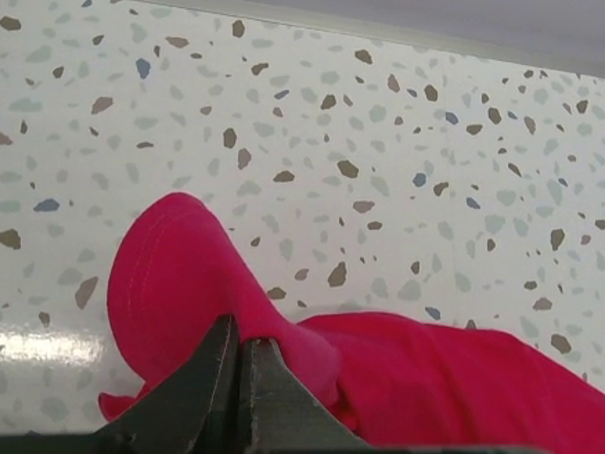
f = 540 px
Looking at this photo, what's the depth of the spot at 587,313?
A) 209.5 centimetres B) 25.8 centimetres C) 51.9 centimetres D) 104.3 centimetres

C

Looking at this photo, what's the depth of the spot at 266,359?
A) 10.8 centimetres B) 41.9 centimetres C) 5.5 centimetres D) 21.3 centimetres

A

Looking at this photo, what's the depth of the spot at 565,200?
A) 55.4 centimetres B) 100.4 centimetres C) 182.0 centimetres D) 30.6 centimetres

A

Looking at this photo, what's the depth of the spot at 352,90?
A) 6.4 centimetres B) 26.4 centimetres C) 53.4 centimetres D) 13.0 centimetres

C

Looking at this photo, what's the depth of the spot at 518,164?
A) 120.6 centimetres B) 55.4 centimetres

B

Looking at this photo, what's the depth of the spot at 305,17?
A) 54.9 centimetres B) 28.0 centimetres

A

